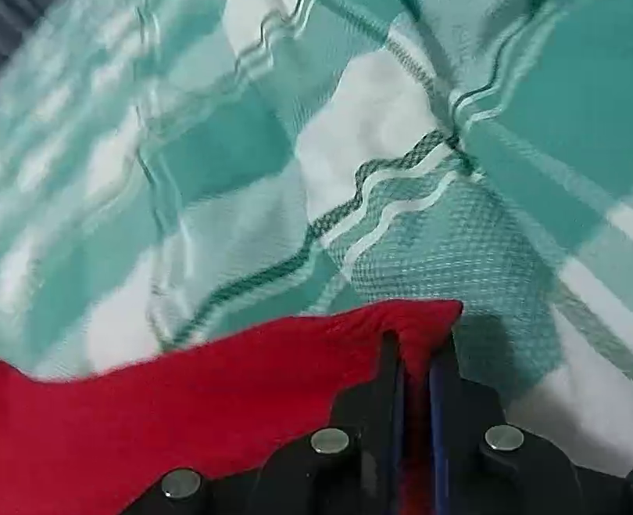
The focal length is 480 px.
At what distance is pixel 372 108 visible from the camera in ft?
0.64

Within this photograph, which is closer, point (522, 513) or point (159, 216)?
point (522, 513)

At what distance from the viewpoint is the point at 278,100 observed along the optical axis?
24.4 centimetres

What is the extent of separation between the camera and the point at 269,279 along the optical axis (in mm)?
194

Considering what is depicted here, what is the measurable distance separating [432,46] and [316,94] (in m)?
0.06

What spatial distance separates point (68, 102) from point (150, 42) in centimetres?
17.7

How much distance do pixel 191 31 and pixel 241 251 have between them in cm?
24.7

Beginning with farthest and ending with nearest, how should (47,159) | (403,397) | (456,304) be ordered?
(47,159) > (456,304) > (403,397)

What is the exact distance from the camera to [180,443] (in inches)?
6.52

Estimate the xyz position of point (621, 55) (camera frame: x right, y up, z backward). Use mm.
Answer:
(86, 58, -109)

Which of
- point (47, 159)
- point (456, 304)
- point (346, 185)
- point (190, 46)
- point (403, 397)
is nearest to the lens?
point (403, 397)

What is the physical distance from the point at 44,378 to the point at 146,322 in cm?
12.1

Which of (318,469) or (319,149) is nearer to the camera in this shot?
(318,469)

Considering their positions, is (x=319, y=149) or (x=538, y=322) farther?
(x=319, y=149)

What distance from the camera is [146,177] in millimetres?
291

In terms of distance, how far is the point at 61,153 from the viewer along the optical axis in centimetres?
44.0

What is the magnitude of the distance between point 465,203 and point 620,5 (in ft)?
0.27

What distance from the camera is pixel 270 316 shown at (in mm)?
186

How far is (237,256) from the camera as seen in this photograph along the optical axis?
0.693ft

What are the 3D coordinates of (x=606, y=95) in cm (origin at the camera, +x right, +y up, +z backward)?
(8.0, 4.5, -11.1)

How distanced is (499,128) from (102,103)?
1.318 ft

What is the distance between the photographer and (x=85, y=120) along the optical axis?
0.43 meters

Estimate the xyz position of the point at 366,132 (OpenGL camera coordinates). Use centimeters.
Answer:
(2.0, 5.1, -19.1)
